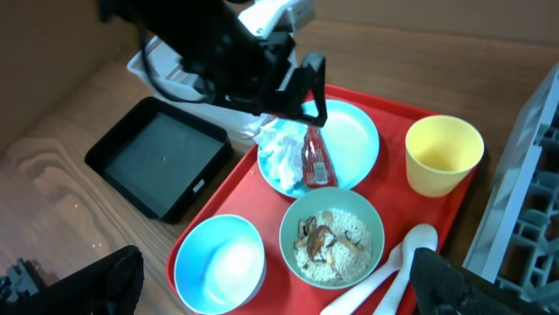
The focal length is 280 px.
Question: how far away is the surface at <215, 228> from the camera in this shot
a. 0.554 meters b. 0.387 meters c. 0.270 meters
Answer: b

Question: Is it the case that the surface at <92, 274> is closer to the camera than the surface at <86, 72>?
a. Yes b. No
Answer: a

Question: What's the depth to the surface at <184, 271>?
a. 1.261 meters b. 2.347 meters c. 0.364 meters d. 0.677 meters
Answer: c

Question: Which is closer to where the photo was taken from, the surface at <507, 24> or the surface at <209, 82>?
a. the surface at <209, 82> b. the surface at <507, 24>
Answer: a

